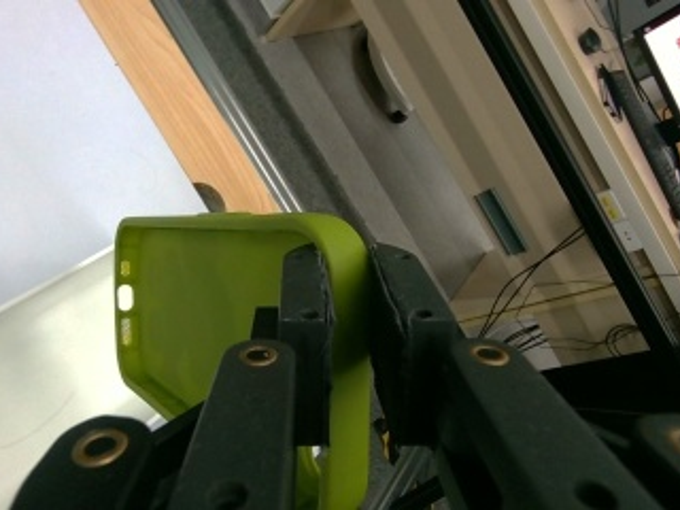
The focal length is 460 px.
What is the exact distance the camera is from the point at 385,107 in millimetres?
1898

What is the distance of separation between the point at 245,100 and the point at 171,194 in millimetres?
1075

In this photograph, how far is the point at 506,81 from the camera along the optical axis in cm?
89.8

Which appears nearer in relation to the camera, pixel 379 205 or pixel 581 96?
pixel 581 96

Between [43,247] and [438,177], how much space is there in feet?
6.013

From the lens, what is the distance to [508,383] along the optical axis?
0.215 feet

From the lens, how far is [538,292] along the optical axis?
1392 mm

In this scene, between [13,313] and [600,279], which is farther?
[600,279]

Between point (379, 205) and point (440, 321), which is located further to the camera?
point (379, 205)

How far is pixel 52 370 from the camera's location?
29.5 centimetres

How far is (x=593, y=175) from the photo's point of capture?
1166 mm

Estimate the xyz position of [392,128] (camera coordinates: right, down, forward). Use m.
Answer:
(0.206, -0.510, 1.881)

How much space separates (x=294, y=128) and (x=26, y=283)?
1263mm

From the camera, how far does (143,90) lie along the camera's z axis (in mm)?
439

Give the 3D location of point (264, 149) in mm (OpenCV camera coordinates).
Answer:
(-228, -315, 1369)

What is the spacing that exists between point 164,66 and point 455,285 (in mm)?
1526

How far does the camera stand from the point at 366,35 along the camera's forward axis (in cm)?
197.4
